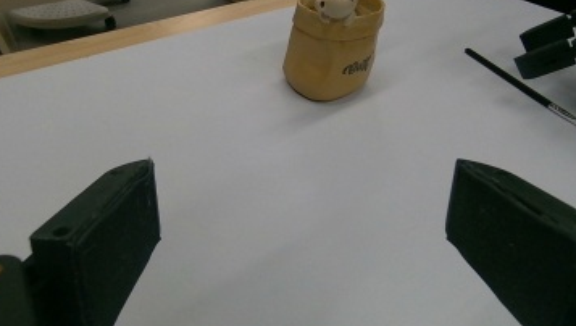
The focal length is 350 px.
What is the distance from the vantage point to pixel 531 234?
7.2 cm

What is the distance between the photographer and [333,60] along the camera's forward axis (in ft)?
0.967

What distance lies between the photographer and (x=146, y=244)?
0.087 meters

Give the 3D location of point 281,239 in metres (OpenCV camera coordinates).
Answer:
(-0.004, 0.048, 0.220)

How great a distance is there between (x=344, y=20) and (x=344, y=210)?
0.146 metres

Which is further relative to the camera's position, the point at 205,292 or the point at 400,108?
the point at 400,108

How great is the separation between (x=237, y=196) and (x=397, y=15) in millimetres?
376

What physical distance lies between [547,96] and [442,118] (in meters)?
0.125

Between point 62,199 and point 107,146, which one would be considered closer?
point 62,199

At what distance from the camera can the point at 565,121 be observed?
12.90 inches

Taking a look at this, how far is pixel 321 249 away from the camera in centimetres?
21.7

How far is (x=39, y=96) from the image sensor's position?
306 millimetres

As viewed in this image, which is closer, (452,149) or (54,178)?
(54,178)

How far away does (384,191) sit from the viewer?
0.254 m

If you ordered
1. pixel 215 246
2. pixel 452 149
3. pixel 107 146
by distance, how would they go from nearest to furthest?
1. pixel 215 246
2. pixel 107 146
3. pixel 452 149

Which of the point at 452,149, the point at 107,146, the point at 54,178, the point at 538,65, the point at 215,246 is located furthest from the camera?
the point at 538,65

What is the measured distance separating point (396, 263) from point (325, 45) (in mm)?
176

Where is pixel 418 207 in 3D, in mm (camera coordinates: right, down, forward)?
(89, 30, 246)

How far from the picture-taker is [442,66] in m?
0.387

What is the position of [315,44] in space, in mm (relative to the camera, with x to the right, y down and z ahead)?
(22, -99, 291)

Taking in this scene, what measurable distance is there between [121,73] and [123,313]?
246 mm

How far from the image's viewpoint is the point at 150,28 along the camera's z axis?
0.455 m

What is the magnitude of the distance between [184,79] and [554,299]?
0.328 metres
